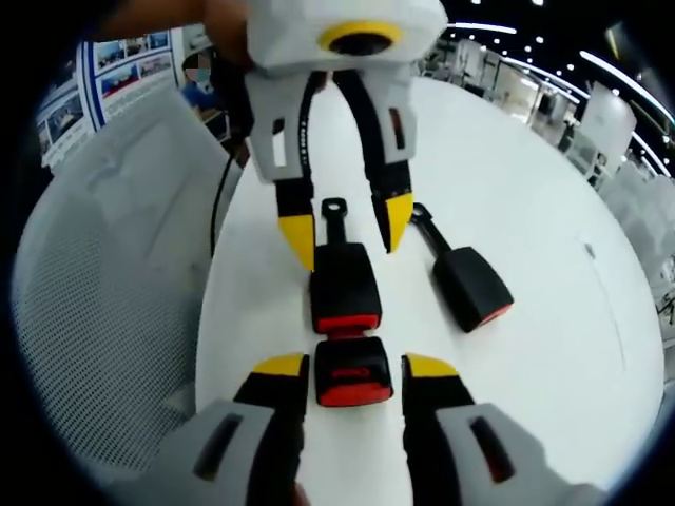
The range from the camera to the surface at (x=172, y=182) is 18.9cm.
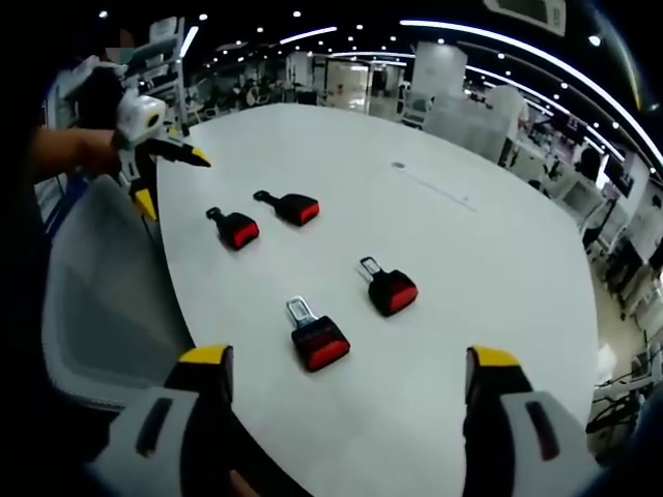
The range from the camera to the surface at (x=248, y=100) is 377.9cm.
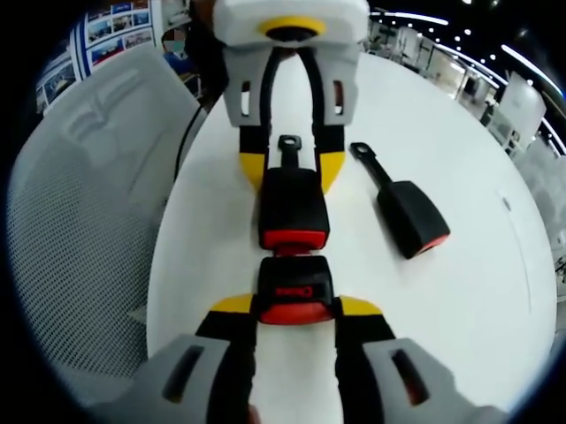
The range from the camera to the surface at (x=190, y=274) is 13.6cm.
